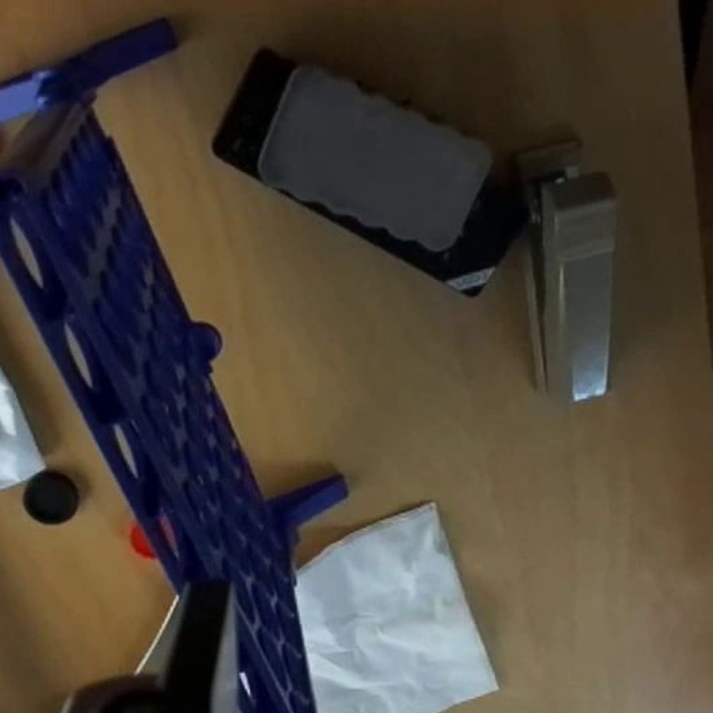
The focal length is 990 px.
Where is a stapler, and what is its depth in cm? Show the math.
Location: (576, 281)
Edges: (563, 143), (584, 400)
Apparent span = sqrt((584 - 563)^2 + (400 - 143)^2) = 258 px
Physical span: about 13.7 cm
Distance = focal length * physical span / apparent span = 990 * 13.7 / 258 = 52.6 cm
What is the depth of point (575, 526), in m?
0.63
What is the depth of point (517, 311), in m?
0.56
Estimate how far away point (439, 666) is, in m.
0.67
